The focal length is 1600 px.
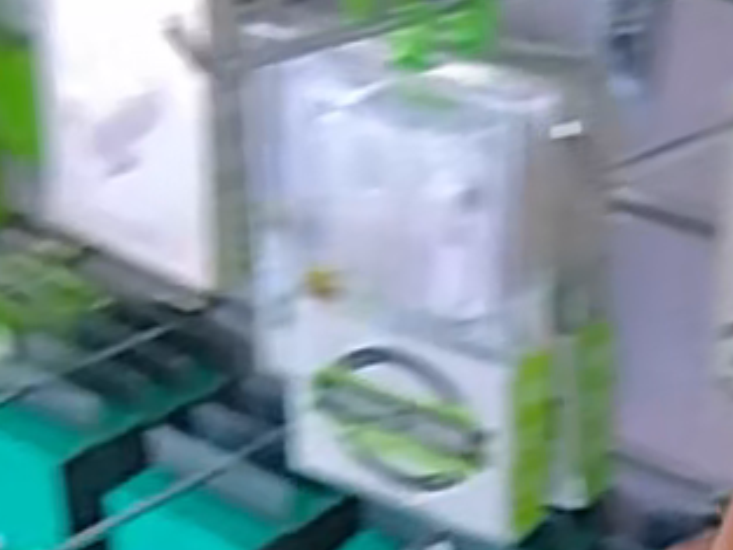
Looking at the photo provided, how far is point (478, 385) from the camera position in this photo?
45.7 cm

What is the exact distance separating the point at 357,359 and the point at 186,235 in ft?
0.490

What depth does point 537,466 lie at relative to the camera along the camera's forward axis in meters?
0.468

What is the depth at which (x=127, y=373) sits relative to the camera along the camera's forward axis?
686mm

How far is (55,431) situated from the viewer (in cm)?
65.1

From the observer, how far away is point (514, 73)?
437 millimetres

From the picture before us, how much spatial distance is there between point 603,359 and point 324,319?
0.278 feet

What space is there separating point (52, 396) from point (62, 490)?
38 mm

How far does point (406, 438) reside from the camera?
18.92 inches

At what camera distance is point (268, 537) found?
587 millimetres

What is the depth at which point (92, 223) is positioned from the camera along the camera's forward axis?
25.49 inches

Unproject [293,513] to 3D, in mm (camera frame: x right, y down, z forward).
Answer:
(-26, 88, 590)

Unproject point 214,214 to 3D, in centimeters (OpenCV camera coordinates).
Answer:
(-5.5, -2.2, 59.6)

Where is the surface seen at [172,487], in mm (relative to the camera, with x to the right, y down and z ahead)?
(-72, 80, 610)

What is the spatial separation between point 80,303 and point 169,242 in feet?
0.423

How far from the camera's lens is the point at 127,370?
687 millimetres

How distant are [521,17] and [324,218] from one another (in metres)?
0.112
